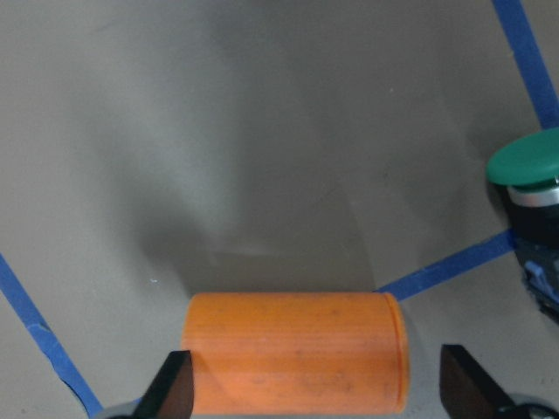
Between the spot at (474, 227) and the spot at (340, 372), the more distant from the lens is the spot at (474, 227).
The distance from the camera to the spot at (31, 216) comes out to 18 cm.
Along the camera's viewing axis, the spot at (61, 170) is 17 cm out.
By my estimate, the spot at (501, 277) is 18 cm from the camera.
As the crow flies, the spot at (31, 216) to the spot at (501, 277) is 21 cm.
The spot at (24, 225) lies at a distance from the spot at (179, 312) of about 8 cm.
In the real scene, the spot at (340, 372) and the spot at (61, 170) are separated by 14 cm, point to point.
